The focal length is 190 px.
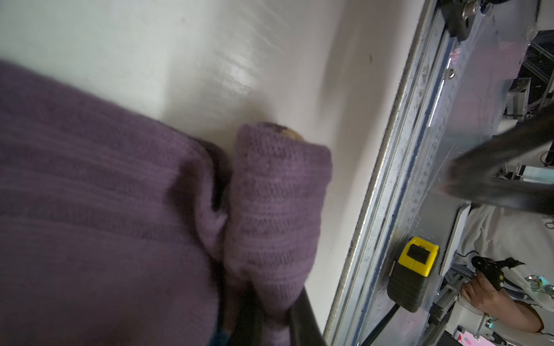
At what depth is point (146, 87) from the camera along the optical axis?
62 mm

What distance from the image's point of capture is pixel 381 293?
239 millimetres

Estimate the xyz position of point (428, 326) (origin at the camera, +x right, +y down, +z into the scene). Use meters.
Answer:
(0.450, 0.427, 0.573)

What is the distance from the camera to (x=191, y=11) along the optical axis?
64mm

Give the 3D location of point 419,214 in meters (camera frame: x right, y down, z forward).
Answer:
(0.193, 0.052, 0.260)

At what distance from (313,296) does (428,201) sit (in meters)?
0.218

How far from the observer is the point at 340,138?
12.9cm

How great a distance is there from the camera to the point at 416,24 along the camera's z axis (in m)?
0.152

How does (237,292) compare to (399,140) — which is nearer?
(237,292)

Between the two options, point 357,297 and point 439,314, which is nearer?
point 357,297

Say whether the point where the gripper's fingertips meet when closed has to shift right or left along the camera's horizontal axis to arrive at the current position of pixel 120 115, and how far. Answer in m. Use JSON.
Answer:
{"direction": "left", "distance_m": 0.044}

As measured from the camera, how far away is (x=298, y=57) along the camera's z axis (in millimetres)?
94

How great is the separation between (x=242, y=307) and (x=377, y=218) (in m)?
0.164

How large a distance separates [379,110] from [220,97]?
12.7 cm

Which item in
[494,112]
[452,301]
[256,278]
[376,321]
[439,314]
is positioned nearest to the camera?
[256,278]

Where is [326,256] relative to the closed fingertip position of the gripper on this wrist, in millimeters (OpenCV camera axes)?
(41, 12, 61)

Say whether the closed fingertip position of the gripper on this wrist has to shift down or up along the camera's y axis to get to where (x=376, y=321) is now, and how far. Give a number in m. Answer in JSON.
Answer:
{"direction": "down", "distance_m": 0.131}

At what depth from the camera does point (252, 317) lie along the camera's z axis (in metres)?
0.065

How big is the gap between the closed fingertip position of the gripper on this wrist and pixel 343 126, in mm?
98

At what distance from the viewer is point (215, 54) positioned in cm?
7.2

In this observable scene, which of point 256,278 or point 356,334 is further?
point 356,334

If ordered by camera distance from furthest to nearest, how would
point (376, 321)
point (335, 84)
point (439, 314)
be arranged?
1. point (439, 314)
2. point (376, 321)
3. point (335, 84)

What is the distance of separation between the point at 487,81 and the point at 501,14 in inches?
3.40

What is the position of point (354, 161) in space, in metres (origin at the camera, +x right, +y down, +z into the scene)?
(0.059, -0.008, 0.146)

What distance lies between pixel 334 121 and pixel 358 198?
0.074 metres

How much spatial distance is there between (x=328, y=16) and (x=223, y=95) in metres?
0.070

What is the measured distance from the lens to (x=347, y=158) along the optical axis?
0.139m
